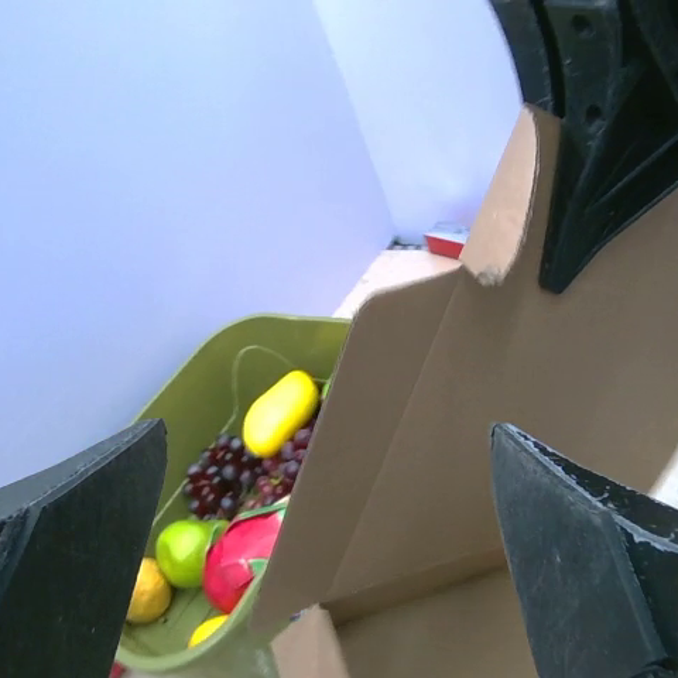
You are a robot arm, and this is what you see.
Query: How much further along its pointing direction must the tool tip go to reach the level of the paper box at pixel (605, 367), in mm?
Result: 104
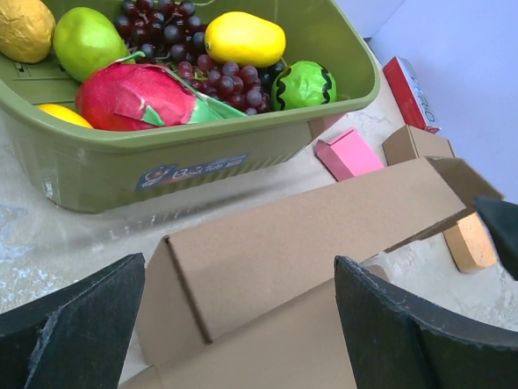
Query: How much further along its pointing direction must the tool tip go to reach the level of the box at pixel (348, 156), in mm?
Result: 329
